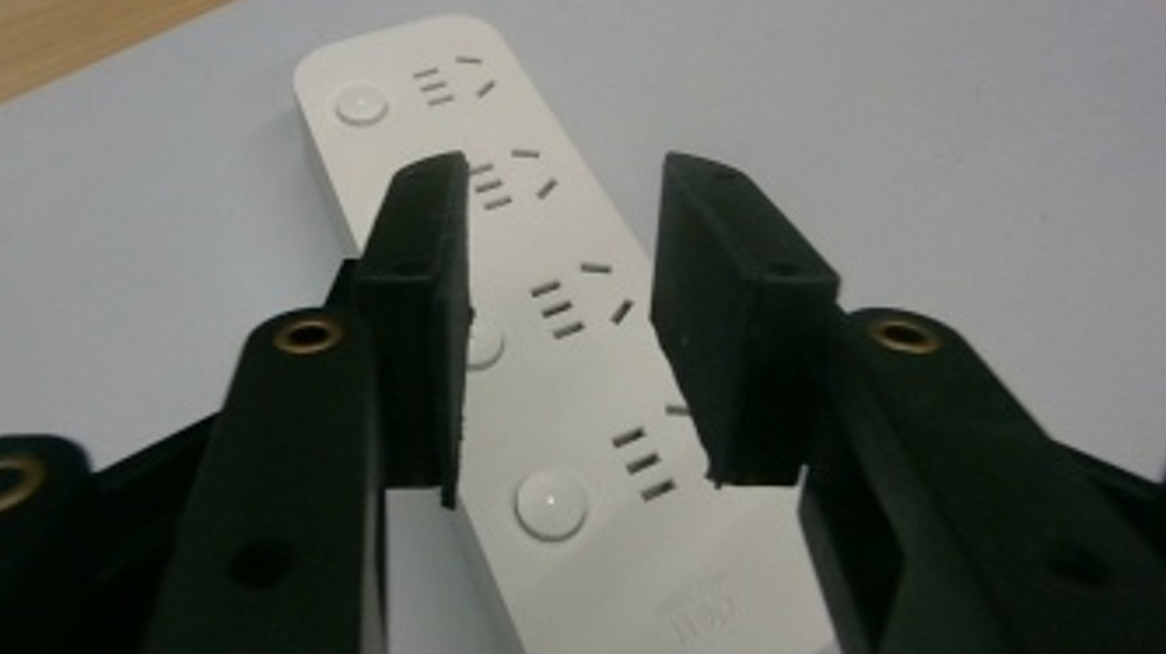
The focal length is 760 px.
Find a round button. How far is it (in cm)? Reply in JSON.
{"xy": [551, 491], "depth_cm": 15.8}
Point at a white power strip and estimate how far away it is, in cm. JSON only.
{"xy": [649, 564], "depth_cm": 15.2}
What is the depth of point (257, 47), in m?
0.28
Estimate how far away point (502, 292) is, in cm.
18.8
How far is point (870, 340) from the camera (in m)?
0.07
